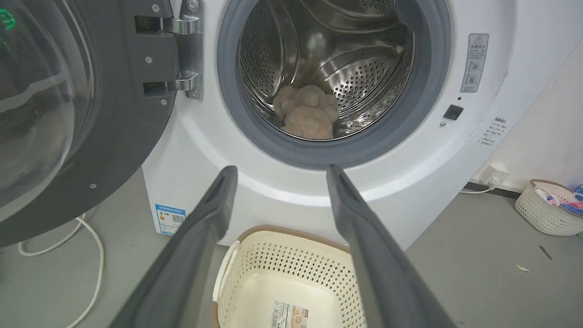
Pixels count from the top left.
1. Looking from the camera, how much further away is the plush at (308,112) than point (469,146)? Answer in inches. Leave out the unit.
9.9
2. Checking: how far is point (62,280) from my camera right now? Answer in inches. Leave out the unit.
18.1
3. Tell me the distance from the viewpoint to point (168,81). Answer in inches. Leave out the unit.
11.5
